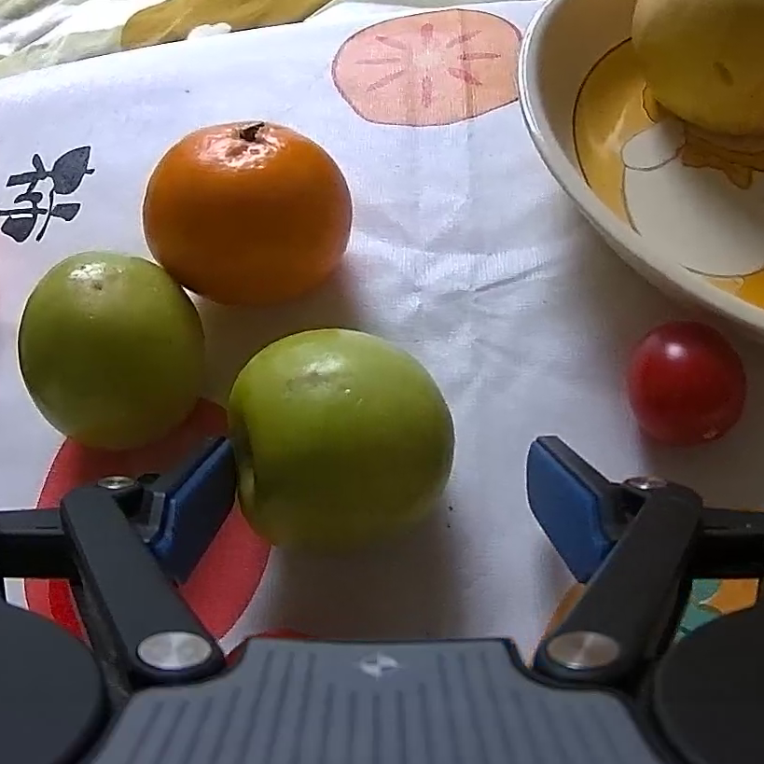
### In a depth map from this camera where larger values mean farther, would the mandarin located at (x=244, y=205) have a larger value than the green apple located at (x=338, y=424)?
yes

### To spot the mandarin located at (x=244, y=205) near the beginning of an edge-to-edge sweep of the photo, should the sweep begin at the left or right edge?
left

